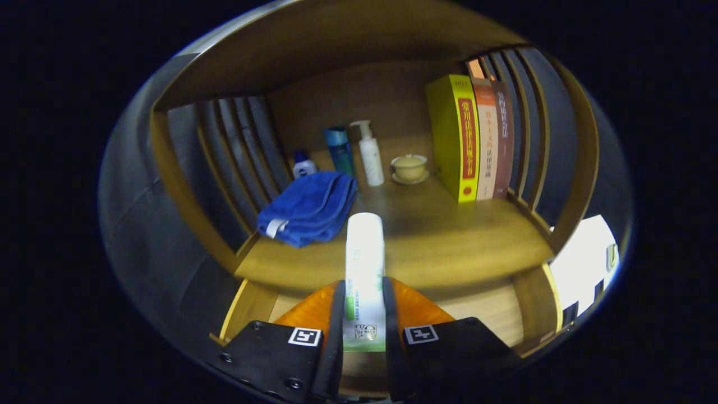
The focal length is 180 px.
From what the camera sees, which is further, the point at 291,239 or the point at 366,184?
the point at 366,184

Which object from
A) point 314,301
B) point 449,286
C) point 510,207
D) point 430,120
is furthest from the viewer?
point 430,120

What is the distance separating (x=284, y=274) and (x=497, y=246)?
31.2cm

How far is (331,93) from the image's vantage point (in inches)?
13.48

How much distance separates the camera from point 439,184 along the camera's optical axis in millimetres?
375

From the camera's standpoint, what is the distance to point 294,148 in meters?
0.439

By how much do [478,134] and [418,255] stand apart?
0.234 metres

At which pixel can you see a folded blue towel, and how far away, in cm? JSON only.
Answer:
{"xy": [309, 208], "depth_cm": 28.9}

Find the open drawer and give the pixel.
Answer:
(488,309)

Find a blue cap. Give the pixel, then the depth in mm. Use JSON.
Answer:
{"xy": [300, 156], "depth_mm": 428}

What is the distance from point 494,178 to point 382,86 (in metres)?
0.323

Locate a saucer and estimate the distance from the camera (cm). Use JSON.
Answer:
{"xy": [410, 179], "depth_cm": 38.4}

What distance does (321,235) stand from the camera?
0.901 ft

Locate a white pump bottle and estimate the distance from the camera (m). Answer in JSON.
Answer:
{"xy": [370, 154], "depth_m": 0.387}

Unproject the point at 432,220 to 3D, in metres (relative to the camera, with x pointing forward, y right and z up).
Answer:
(0.280, 0.112, -0.030)

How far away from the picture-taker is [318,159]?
454 millimetres

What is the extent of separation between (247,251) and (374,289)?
29.7 cm

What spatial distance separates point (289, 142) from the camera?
0.430 meters

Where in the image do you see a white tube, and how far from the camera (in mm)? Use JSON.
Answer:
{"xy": [364, 263], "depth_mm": 127}

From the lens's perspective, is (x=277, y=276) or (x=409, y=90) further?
(x=409, y=90)

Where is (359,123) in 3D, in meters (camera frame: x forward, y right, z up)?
(0.348, -0.009, 0.195)

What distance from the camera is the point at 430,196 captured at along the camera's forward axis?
34.0 cm

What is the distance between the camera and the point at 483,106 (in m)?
0.196
